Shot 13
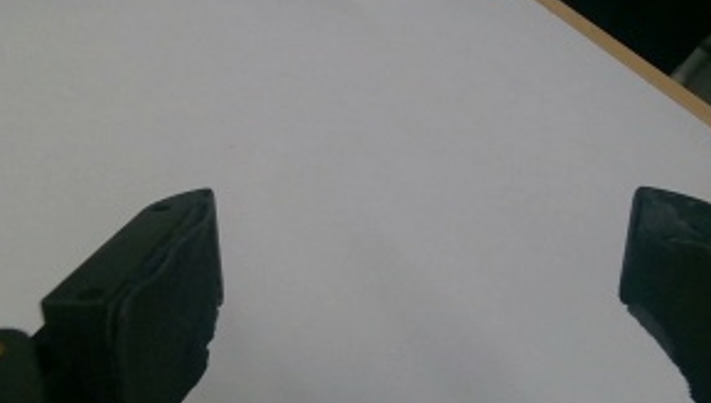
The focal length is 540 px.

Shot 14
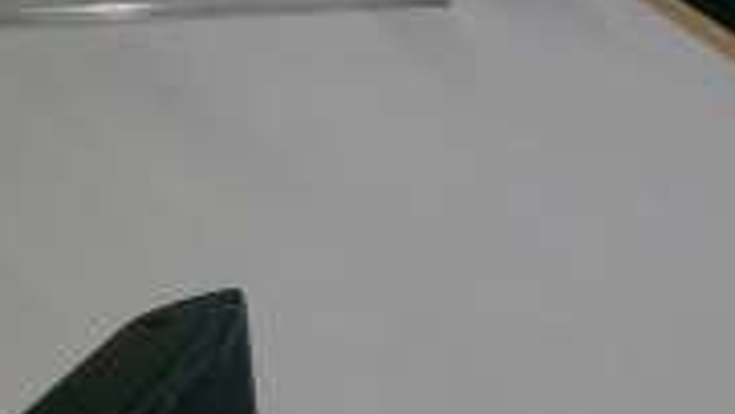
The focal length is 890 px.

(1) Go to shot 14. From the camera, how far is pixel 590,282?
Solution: Around 27.7 cm.
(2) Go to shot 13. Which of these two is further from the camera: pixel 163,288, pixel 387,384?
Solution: Pixel 387,384.
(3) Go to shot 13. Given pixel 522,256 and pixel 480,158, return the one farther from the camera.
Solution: Pixel 480,158.
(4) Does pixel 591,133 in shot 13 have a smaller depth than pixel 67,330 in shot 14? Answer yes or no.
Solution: No.
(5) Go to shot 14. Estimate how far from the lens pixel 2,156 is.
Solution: Around 26.3 cm.
